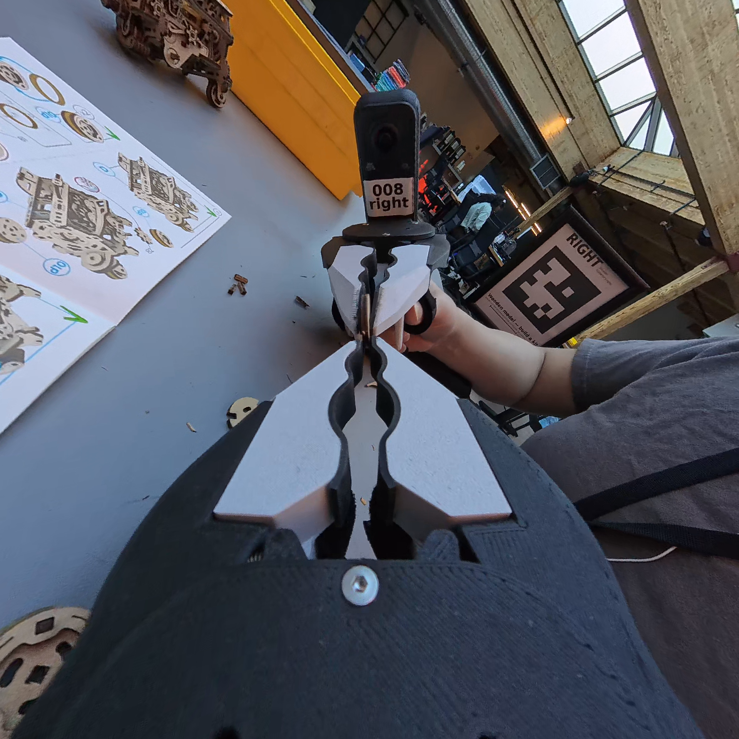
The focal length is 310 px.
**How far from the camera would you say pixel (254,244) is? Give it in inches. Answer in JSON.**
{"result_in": 9.9}

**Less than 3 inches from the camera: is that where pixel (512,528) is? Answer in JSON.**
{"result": true}

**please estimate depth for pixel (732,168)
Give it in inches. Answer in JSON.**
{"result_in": 134.5}

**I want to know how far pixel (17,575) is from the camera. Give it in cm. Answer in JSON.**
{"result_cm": 8.5}

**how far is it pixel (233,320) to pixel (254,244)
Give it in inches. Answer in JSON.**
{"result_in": 3.6}

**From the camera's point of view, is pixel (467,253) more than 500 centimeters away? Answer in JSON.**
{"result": false}

